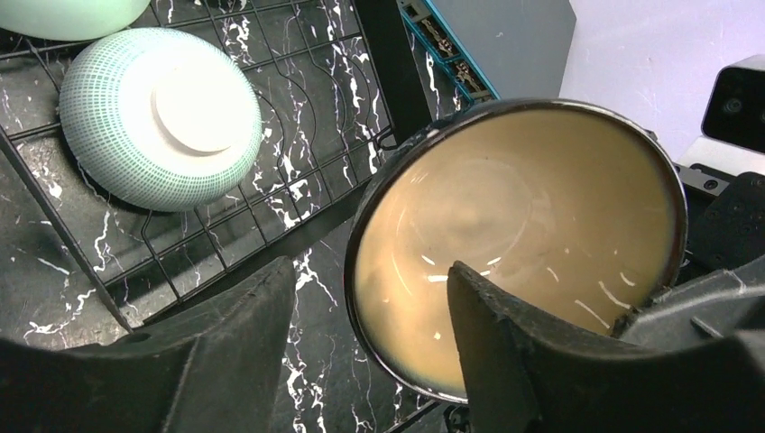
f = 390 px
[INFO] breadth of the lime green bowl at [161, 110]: 10.2 centimeters
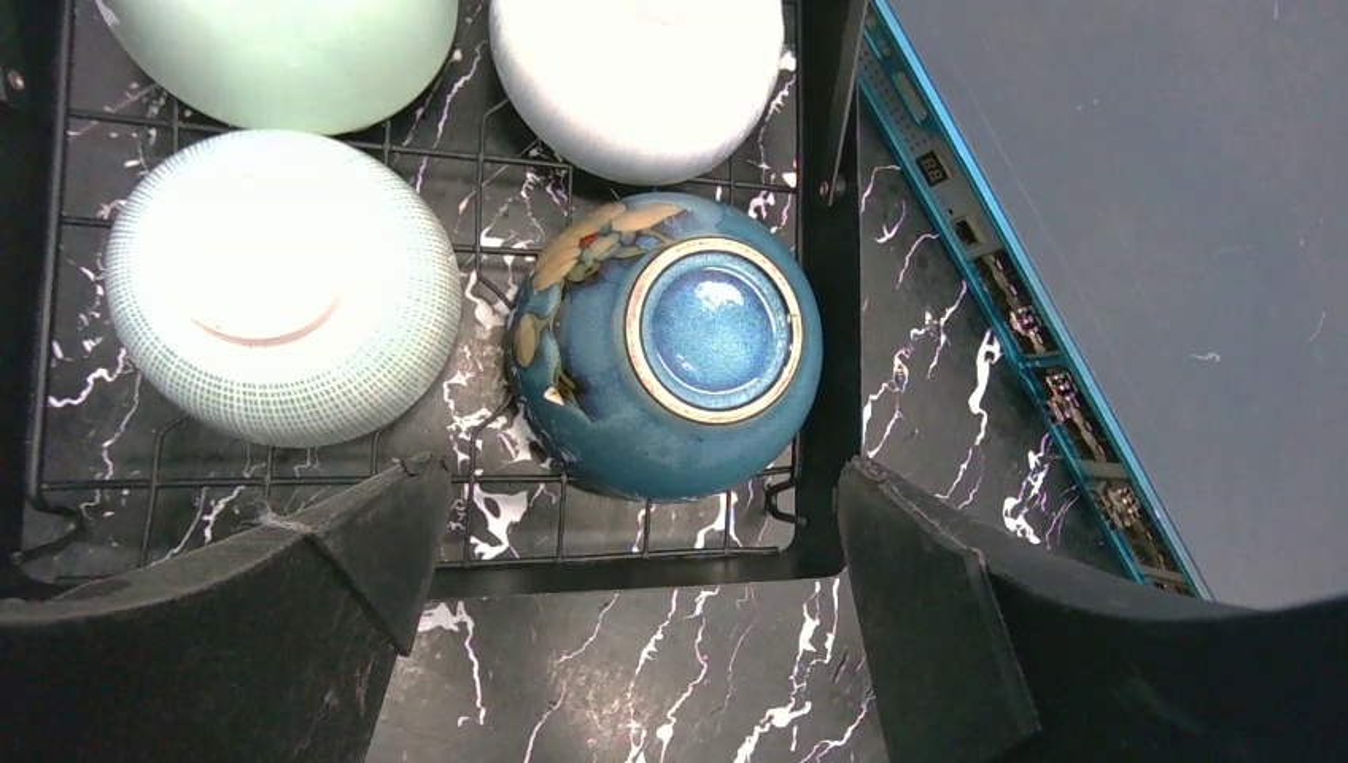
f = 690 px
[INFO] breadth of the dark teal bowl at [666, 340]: 10.8 centimeters
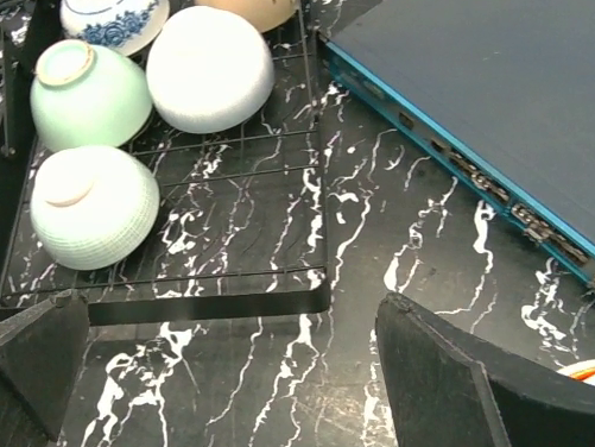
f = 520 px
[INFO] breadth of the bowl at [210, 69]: 11.0 centimeters
